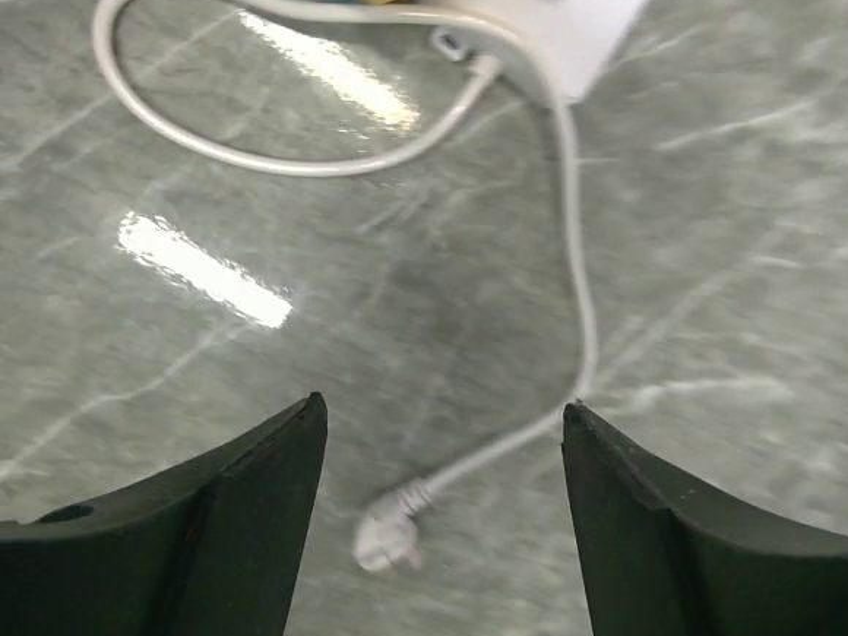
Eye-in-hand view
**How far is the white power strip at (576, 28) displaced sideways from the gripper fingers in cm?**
Maybe 4.8 cm to the right.

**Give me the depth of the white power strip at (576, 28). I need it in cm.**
The depth is 22.4 cm.

